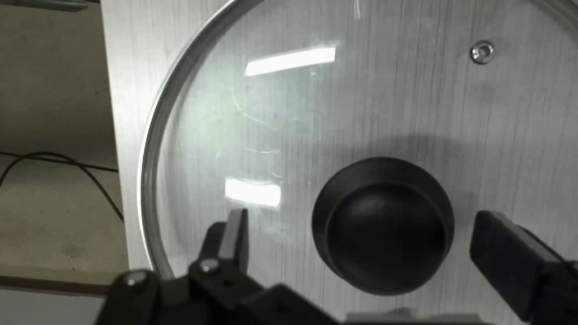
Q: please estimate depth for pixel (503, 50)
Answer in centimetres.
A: Roughly 18.7 centimetres
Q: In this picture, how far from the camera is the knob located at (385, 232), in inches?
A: Roughly 5.9 inches
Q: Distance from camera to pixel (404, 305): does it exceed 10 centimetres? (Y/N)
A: Y
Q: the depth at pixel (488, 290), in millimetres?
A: Roughly 215 millimetres
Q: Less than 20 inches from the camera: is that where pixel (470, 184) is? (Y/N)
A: Y
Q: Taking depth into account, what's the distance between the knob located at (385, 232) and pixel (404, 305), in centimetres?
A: Roughly 9.6 centimetres
